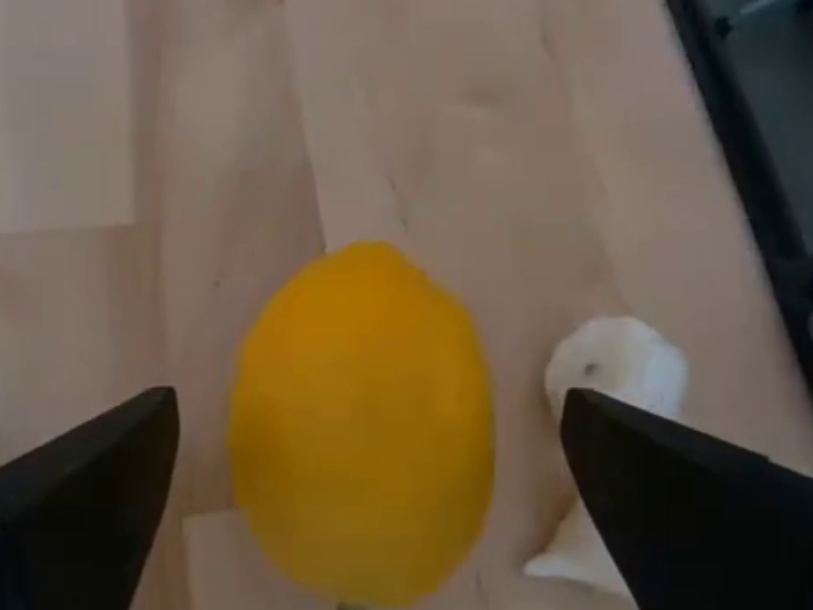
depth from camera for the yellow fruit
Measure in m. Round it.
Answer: 0.10
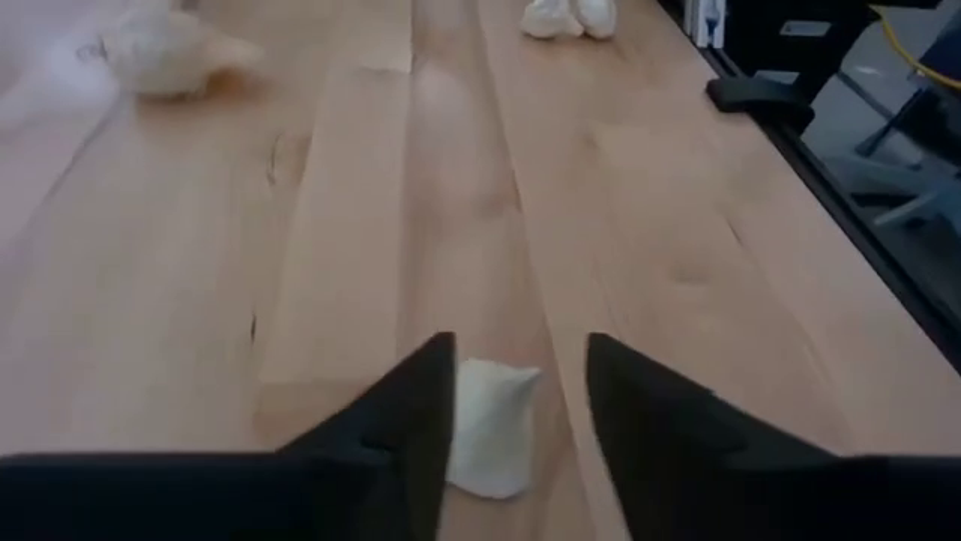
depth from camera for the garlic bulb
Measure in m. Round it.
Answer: 0.14
